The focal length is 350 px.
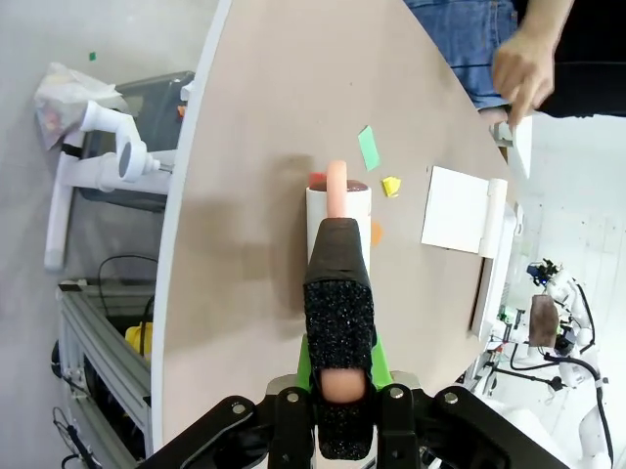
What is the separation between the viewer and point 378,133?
0.32 meters

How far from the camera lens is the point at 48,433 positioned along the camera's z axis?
743 mm

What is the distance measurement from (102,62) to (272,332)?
972 millimetres

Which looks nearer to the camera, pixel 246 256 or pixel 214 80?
pixel 214 80

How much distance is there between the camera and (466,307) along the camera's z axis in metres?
0.72

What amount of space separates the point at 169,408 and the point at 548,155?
417.8cm

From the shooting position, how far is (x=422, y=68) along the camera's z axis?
15.05 inches

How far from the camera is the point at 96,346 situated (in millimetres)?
509

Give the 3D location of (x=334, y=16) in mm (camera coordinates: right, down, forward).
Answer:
(17, -180, 247)

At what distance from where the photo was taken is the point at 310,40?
233mm

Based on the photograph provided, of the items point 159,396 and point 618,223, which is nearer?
point 159,396

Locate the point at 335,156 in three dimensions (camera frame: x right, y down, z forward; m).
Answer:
(0.017, -0.066, 0.276)

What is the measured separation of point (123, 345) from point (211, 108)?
1.638 feet

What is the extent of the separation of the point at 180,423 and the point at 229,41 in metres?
0.24

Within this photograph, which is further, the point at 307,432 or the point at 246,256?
the point at 246,256

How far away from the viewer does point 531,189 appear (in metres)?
3.34

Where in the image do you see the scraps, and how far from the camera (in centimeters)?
(369, 147), 31.3 centimeters

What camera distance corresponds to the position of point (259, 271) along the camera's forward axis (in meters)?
0.23

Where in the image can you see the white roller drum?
(359, 210)
